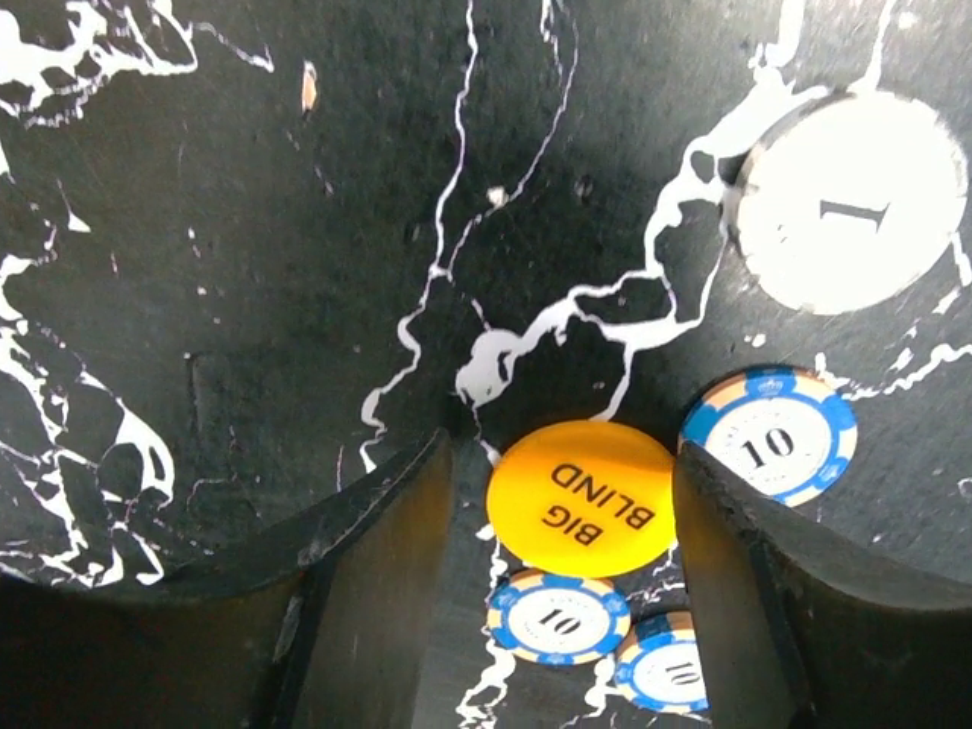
Teleop here — fingers closer to the blue-white chip at pixel (773, 421) or the yellow big blind button?
=> the yellow big blind button
